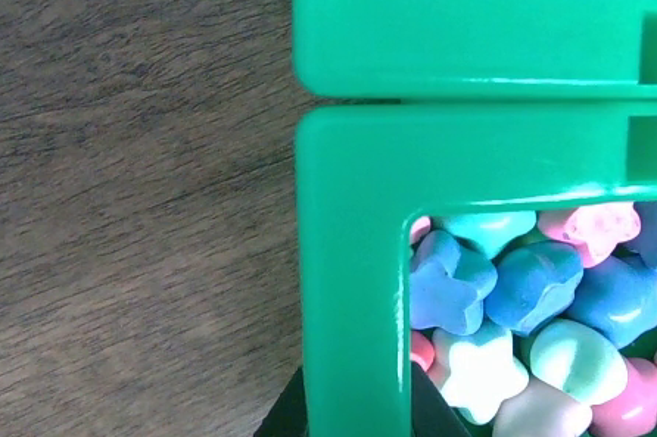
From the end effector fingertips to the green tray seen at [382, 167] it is 5.7 centimeters.
